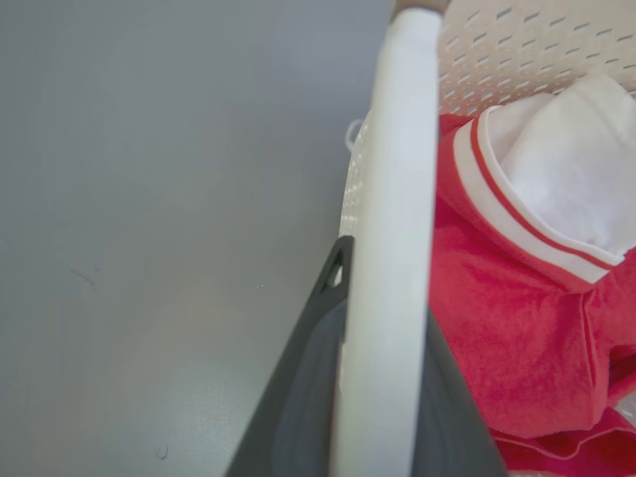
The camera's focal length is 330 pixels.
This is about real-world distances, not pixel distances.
Calculate the distance from the spot at (29, 255) to the spot at (477, 242). Tell me briefly.
Approximately 21.5 centimeters.
Which has the larger depth value, the spot at (303, 131) or the spot at (477, 242)? Tell me briefly.
The spot at (303, 131) is deeper.
Roughly how far is the spot at (303, 131) from the spot at (2, 334) in the actual scene? Tell me briefly.
It's about 18.9 centimeters.
Check whether the distance from the camera to the spot at (121, 384) is below 14 centimeters. True or false?
False.
Does the spot at (497, 417) appear deeper in the image than the spot at (29, 255)? True or false?
False.
How far into the scene is the spot at (64, 459), counting from the camera? Tell me briefly.
Close to 18.2 centimeters.
What's the distance from my viewpoint to the spot at (2, 334)? Tell me briefly.
It's about 17.3 centimeters away.
